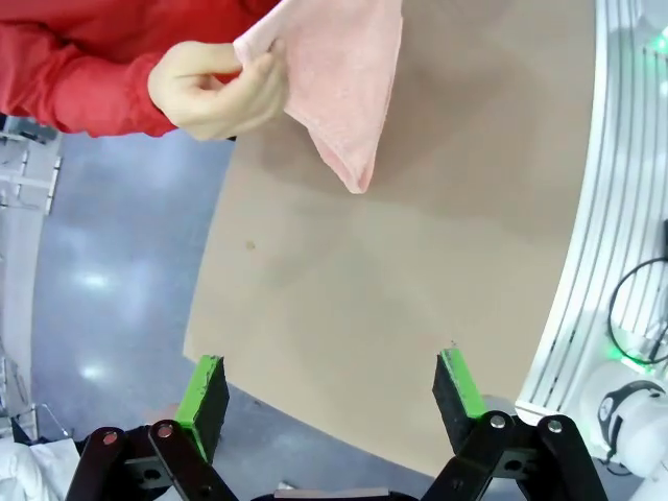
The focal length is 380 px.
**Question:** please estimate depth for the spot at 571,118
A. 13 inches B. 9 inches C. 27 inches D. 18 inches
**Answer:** D.

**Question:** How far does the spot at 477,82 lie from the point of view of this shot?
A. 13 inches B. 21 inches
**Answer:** B.

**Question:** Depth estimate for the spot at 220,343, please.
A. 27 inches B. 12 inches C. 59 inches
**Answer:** A.

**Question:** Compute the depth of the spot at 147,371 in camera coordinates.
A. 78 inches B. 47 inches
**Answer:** A.

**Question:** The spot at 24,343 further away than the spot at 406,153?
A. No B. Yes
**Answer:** B.

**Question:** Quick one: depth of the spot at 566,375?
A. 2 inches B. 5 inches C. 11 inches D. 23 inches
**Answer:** D.

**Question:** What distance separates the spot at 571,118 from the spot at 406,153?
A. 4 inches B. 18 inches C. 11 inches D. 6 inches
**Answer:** C.

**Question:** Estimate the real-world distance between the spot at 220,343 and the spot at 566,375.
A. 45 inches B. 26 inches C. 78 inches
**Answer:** B.

